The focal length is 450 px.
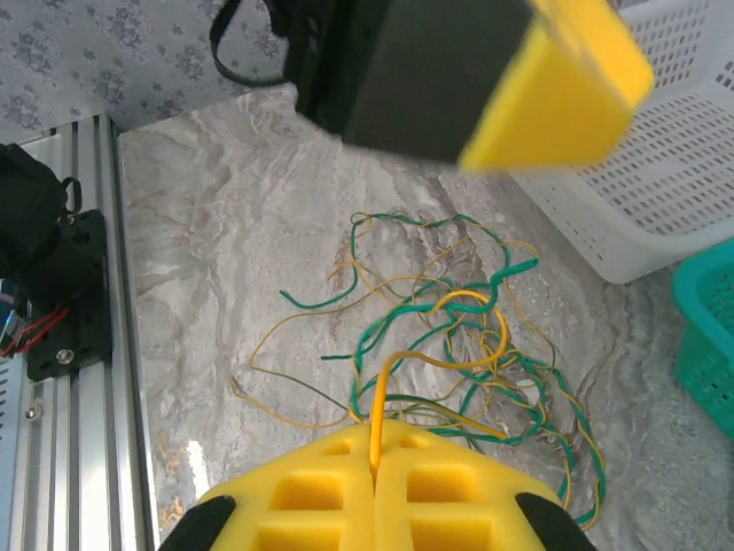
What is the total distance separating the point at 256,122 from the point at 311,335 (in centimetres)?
33.2

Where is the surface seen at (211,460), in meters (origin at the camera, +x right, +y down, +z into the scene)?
(-0.119, 0.140, 0.337)

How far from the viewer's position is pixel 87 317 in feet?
1.365

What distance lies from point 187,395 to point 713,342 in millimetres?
368

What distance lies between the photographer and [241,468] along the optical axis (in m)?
0.332

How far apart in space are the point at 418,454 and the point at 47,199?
0.405 meters

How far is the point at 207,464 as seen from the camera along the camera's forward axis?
0.336 m

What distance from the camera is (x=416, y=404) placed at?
13.61 inches

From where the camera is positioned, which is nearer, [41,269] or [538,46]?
[538,46]

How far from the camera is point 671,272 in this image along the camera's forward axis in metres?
0.391

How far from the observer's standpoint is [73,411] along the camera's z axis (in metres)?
0.371

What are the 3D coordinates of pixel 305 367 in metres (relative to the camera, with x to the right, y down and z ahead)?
(-0.052, 0.077, 0.374)

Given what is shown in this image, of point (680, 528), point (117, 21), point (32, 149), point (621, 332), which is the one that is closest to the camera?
point (680, 528)

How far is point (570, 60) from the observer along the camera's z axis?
9.0 cm

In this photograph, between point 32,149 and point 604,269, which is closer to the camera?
point 604,269

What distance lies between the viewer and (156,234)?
0.482m

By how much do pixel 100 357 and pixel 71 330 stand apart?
0.147 feet
